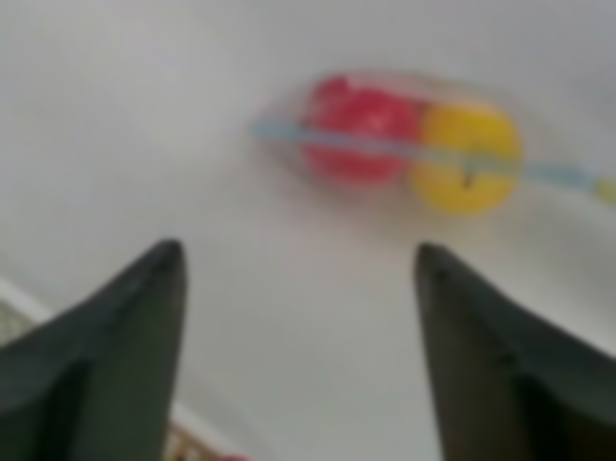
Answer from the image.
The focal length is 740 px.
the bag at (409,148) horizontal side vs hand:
Right
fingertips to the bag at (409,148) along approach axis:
24 cm
